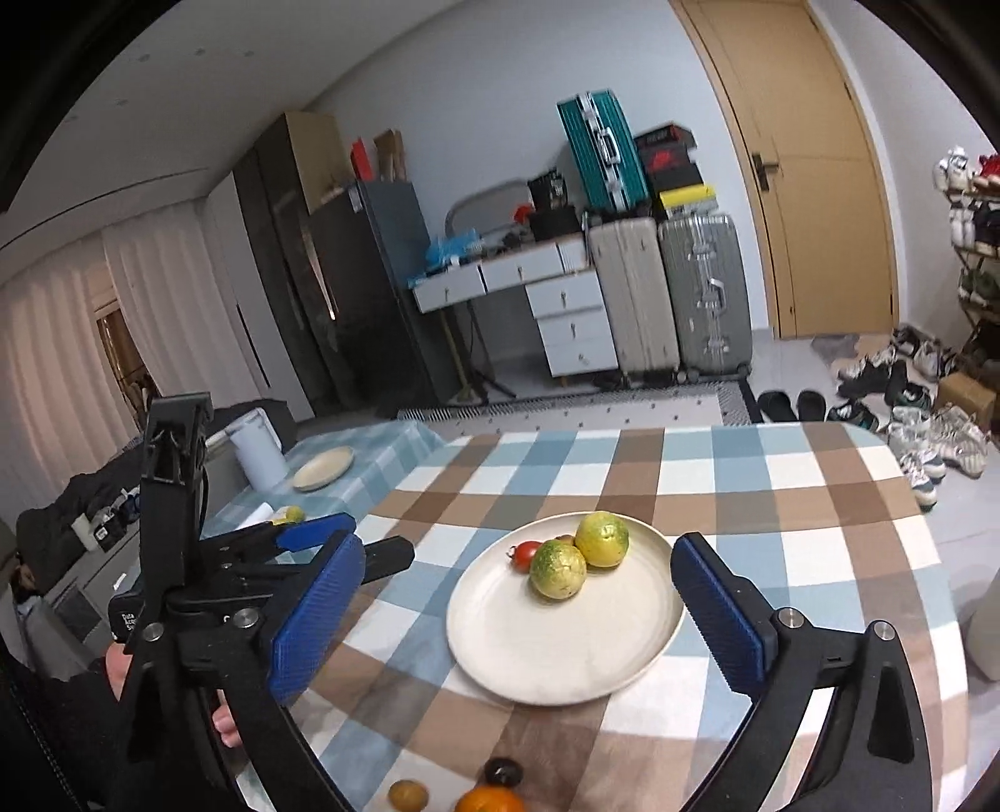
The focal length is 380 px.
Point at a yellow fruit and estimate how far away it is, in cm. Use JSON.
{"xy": [602, 534], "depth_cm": 30.8}
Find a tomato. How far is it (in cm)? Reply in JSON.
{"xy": [522, 553], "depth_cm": 33.9}
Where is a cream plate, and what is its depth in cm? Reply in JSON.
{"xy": [331, 463], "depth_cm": 95.0}
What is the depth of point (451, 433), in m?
1.89
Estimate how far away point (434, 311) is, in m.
2.17
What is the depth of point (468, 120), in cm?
173.0
